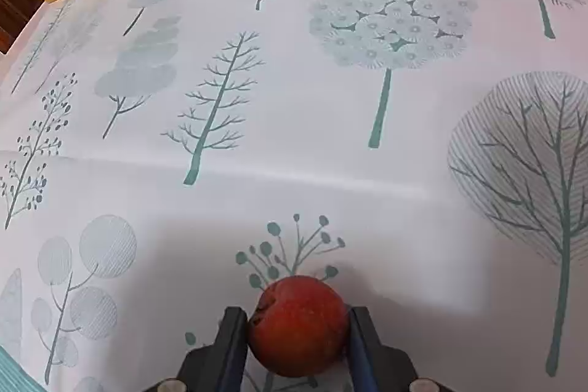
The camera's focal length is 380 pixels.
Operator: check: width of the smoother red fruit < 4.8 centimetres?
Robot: yes
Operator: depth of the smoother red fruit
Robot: 10.7 centimetres
